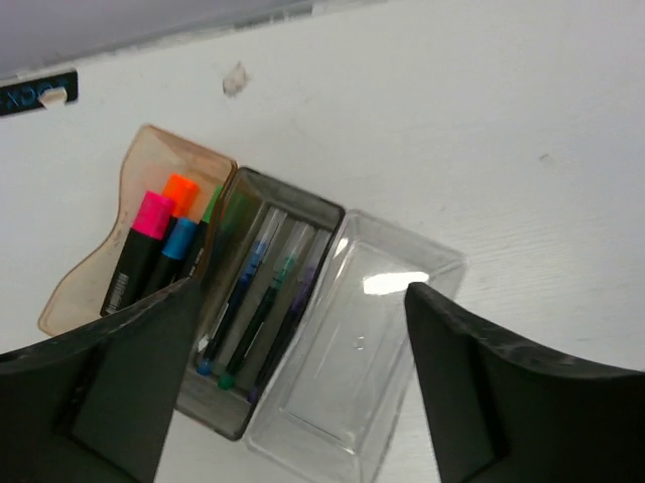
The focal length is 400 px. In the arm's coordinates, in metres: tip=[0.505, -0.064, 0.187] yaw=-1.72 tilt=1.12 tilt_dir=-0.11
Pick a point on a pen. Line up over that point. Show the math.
Pen: pixel (300, 233)
Spot straight below the gripper: (329, 315)
Error right in the image ≈ -0.021 m
Error up in the image ≈ 0.063 m
Image right, in the arm's axes = (cos(yaw), sin(yaw)) = (cos(-1.72), sin(-1.72)) = (-0.149, -0.989)
Image up, in the arm's axes = (-sin(yaw), cos(yaw)) = (0.989, -0.149)
Move = error right * image right + error up * image up = -0.021 * (-0.149, -0.989) + 0.063 * (0.989, -0.149) = (0.065, 0.011) m
Target = tip + move = (0.505, -0.064) + (0.065, 0.011) = (0.570, -0.053) m
Distance to move = sqrt(0.065^2 + 0.011^2) = 0.066 m
Lined up before moving (within 0.02 m)? 0.066 >= 0.02, so no
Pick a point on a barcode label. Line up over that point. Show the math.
Barcode label: pixel (122, 279)
Spot straight below the gripper: (329, 315)
Error right in the image ≈ -0.155 m
Error up in the image ≈ 0.026 m
Image right, in the arm's axes = (cos(yaw), sin(yaw)) = (cos(-1.72), sin(-1.72)) = (-0.149, -0.989)
Image up, in the arm's axes = (-sin(yaw), cos(yaw)) = (0.989, -0.149)
Move = error right * image right + error up * image up = -0.155 * (-0.149, -0.989) + 0.026 * (0.989, -0.149) = (0.049, 0.149) m
Target = tip + move = (0.505, -0.064) + (0.049, 0.149) = (0.554, 0.085) m
Distance to move = sqrt(0.049^2 + 0.149^2) = 0.157 m
Lined up before moving (within 0.02 m)? 0.157 >= 0.02, so no
